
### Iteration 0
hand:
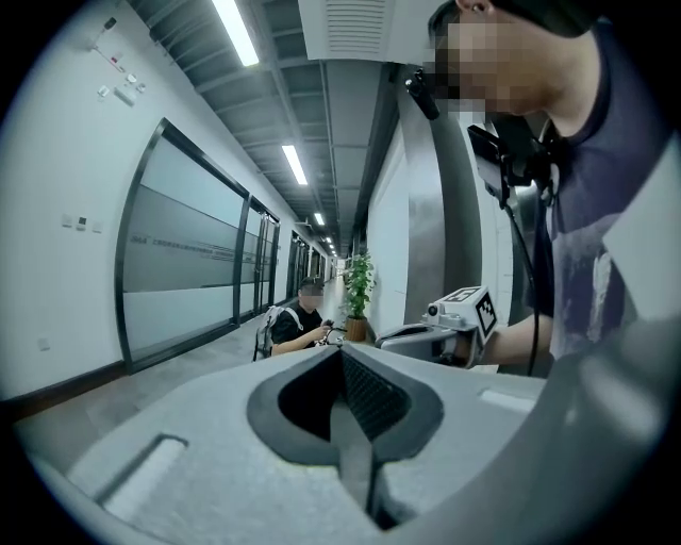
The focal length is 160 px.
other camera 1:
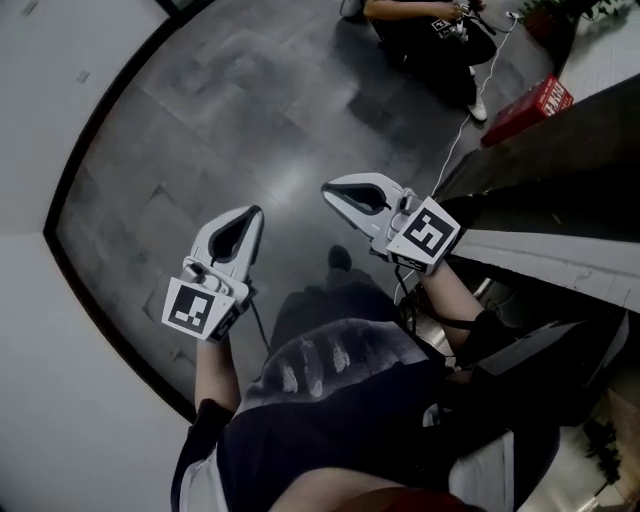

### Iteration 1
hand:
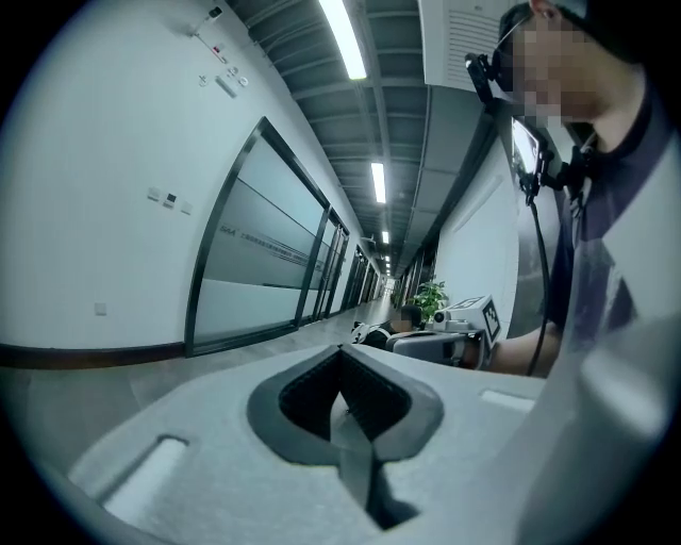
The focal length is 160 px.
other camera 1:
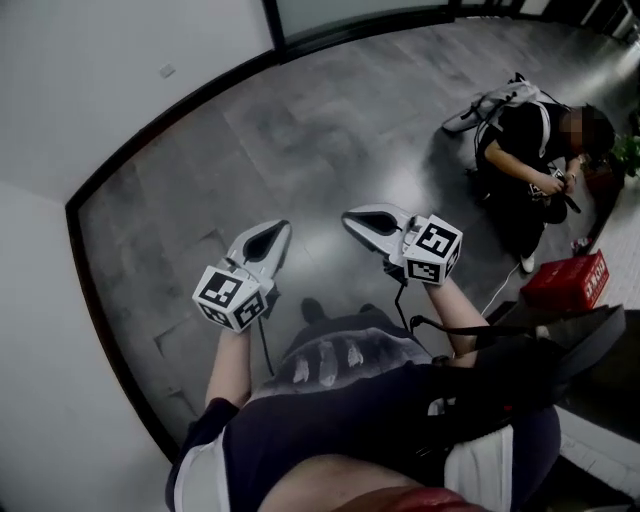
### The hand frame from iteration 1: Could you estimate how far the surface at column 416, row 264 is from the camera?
4.58 m

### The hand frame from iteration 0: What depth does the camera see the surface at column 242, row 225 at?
2.70 m

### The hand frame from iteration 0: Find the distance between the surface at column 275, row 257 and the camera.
4.01 m

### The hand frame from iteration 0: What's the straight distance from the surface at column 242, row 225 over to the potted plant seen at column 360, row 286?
2.45 m

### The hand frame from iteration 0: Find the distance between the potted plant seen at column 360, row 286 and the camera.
2.68 m

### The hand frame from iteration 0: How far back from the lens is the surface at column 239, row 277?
2.74 m

